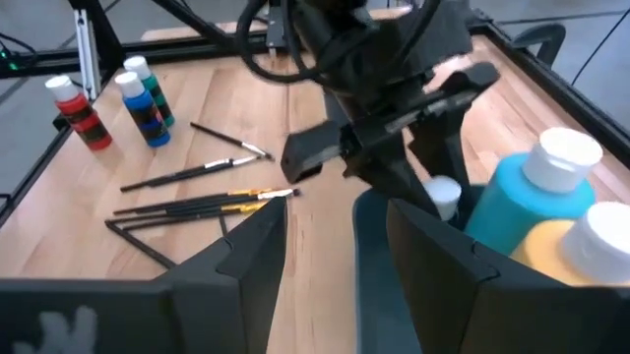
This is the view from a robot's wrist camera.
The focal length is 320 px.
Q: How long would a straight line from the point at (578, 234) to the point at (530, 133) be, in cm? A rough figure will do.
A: 35 centimeters.
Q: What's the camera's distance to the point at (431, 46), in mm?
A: 185 millimeters.
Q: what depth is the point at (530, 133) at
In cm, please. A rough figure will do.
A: 42 centimeters.
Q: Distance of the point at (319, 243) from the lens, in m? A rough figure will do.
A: 0.32 meters.
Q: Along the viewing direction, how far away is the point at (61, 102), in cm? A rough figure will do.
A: 39 centimeters.
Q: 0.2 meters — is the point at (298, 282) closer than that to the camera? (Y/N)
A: N.
